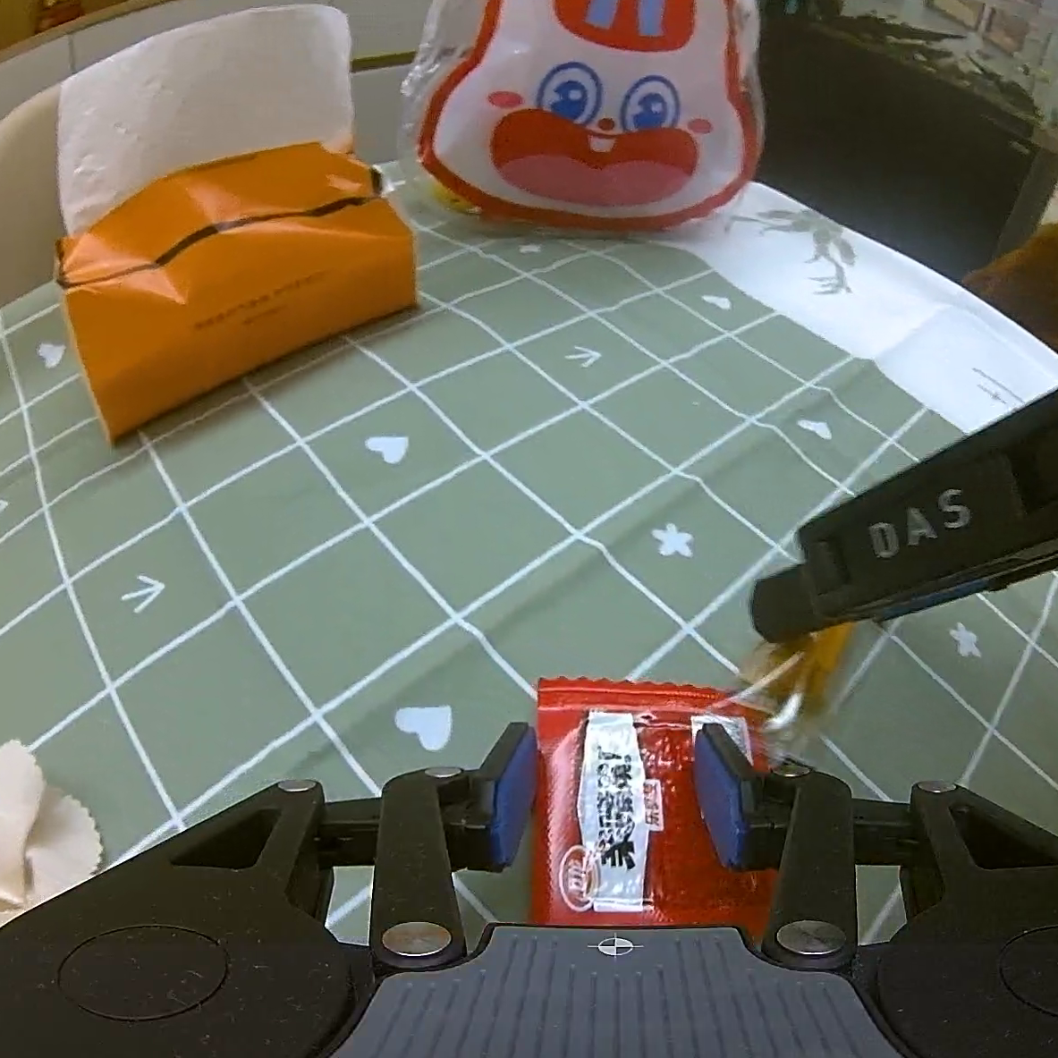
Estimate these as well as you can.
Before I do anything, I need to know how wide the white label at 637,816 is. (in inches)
I'd put it at 0.6 inches.
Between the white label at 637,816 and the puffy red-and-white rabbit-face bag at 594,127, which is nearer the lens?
The white label, I think.
